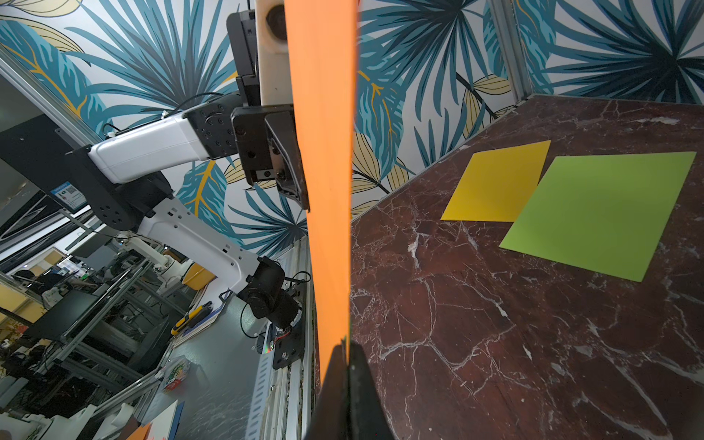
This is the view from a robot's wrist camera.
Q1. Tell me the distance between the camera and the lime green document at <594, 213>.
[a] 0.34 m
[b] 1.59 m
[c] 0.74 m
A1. a

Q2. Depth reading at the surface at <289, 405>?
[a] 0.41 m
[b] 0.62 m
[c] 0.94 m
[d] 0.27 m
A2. a

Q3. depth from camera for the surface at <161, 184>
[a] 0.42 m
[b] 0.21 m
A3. a

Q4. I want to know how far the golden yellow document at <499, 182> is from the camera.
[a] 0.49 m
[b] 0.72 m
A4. a

